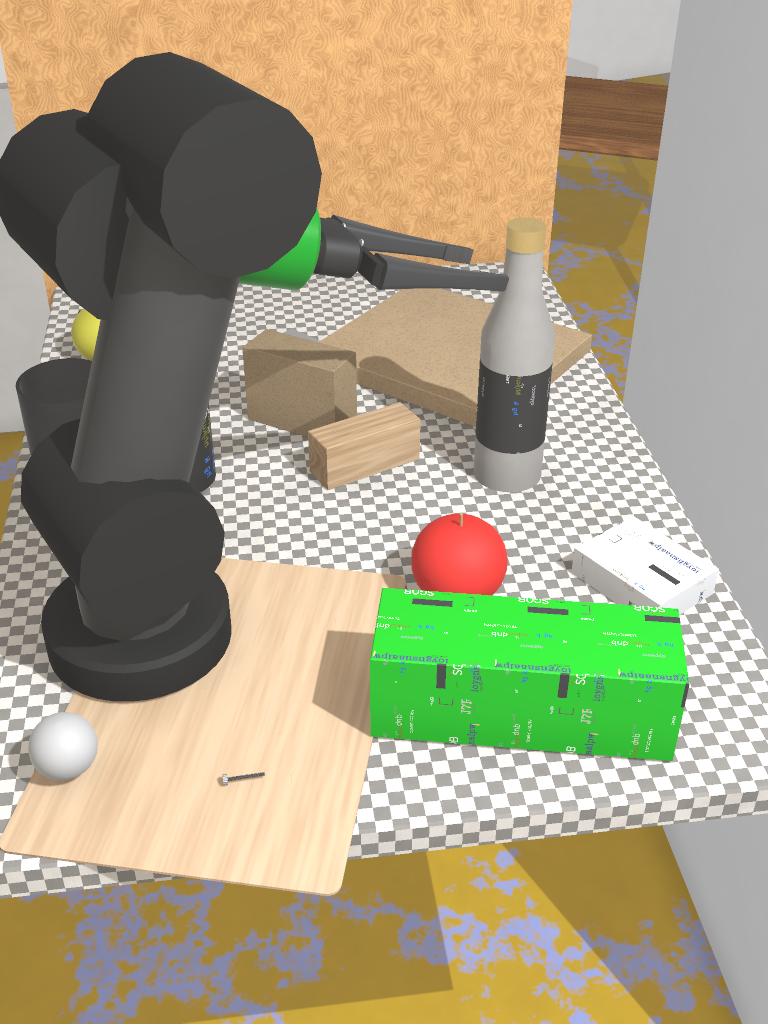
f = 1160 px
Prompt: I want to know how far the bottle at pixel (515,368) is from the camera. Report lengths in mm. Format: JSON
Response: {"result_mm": 933}

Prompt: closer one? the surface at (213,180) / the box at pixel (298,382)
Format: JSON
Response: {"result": "surface at (213,180)"}

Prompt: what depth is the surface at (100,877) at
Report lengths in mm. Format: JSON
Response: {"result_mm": 707}

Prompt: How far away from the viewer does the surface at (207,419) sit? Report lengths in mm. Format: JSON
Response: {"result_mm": 972}

